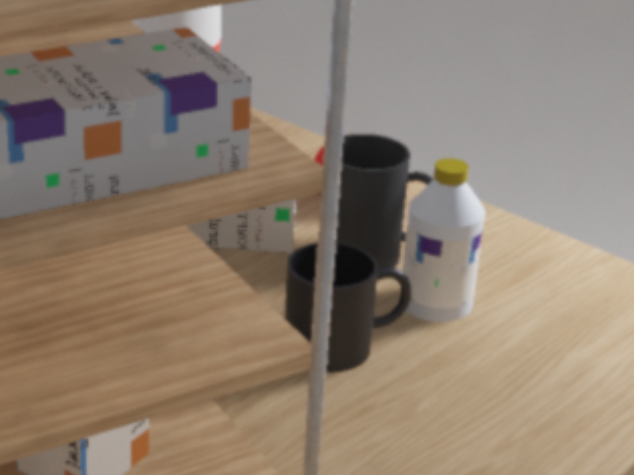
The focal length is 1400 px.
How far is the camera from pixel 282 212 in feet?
4.510

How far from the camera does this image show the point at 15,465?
106.6 centimetres

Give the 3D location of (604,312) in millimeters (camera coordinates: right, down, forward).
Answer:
(269, 71, 1334)

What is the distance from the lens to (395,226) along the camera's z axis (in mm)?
1355

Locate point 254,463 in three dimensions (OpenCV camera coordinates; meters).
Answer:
(-0.049, 0.177, 1.087)

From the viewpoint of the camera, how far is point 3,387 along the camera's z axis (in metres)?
0.920

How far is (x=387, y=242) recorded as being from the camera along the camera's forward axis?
53.42 inches

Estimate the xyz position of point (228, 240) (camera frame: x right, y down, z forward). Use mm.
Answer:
(-88, 3, 1392)

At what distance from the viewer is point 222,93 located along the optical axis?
2.859 ft

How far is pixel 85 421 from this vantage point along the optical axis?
2.931 ft

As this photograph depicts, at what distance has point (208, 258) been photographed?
1081 millimetres

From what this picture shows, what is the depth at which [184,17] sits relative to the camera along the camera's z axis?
1.412 metres
